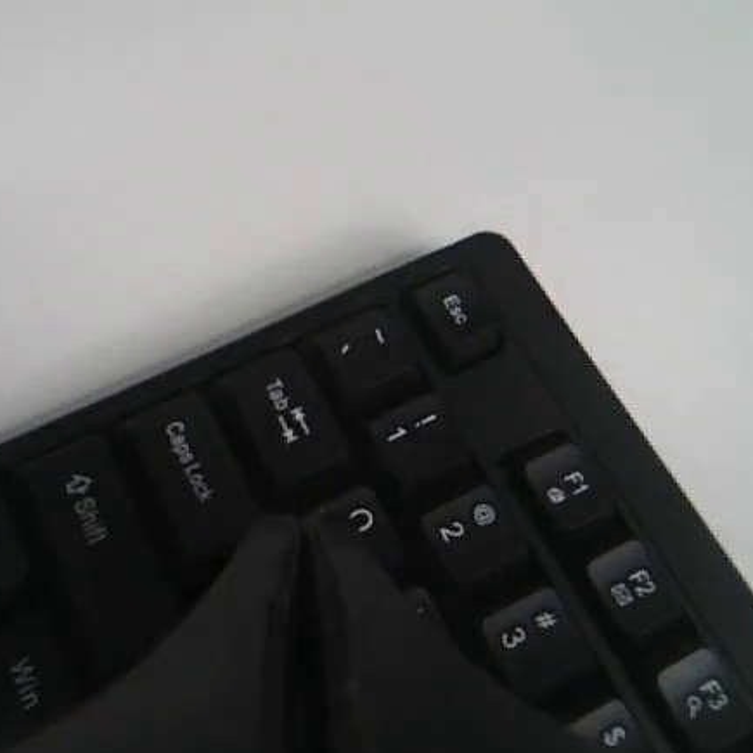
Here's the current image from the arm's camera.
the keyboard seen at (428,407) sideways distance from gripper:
right by 2.3 cm
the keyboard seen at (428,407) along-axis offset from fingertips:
3.9 cm
